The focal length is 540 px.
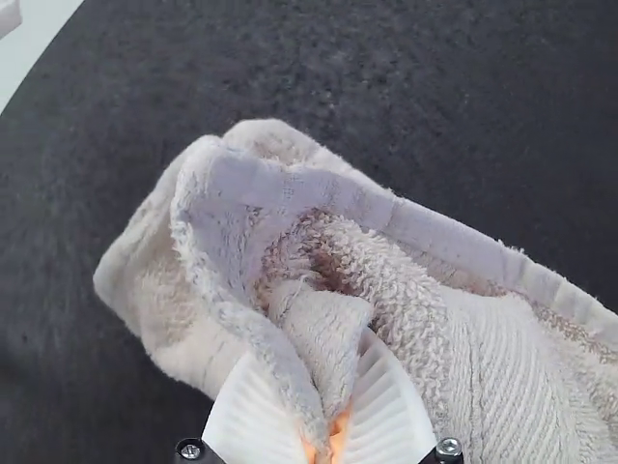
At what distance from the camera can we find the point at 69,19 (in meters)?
0.331

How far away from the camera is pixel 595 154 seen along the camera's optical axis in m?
0.171

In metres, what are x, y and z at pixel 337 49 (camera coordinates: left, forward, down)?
(-0.010, 0.229, -0.088)

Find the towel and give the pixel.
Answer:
(503, 357)

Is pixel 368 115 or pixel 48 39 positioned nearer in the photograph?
pixel 368 115

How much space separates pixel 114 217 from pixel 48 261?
56mm

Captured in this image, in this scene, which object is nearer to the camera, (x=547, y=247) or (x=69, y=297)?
(x=547, y=247)

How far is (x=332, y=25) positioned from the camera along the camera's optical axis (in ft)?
0.770

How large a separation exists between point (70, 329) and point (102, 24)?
0.209 metres

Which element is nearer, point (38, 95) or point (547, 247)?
point (547, 247)

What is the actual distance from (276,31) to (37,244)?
0.182 metres

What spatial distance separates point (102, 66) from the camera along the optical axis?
0.298m

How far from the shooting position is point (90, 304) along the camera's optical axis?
24.5cm

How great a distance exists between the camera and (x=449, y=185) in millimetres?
191

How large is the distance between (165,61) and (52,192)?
0.103 m

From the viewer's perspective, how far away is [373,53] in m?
0.221

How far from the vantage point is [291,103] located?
0.229m

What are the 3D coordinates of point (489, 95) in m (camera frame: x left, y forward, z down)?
(-0.069, 0.194, -0.059)
